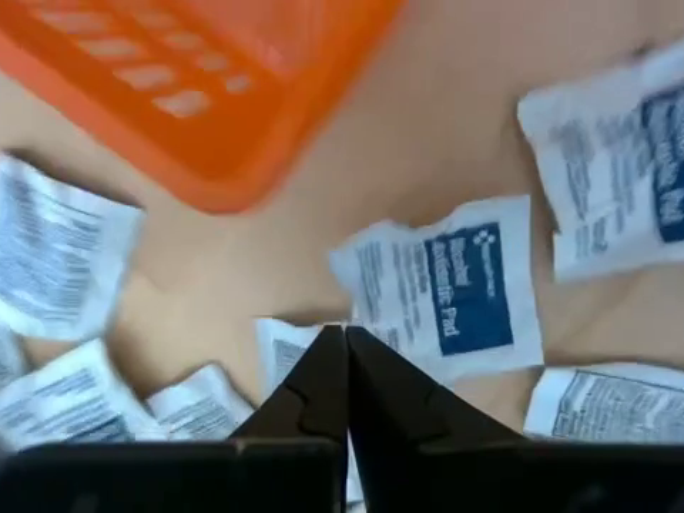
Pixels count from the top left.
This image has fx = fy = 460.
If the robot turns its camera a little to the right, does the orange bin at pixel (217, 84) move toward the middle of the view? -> No.
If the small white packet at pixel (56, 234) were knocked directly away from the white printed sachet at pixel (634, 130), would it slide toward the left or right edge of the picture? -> Left.
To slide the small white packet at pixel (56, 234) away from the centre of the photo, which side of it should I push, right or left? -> Right.
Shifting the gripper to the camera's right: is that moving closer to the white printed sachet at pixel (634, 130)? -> Yes.
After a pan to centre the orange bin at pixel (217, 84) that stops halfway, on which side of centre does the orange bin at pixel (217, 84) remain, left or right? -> Left.
